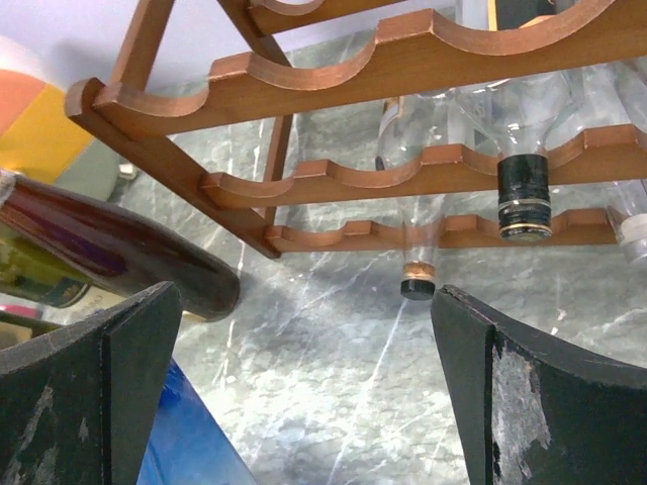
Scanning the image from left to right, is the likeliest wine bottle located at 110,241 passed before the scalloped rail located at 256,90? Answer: yes
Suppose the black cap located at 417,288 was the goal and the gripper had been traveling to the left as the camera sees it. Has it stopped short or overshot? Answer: overshot
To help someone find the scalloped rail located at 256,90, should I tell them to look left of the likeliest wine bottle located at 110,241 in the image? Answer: no
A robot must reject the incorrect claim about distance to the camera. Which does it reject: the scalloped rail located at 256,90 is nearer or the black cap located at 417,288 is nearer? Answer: the black cap is nearer
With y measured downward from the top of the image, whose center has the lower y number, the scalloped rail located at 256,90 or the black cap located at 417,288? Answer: the scalloped rail
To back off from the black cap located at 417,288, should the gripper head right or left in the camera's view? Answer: left
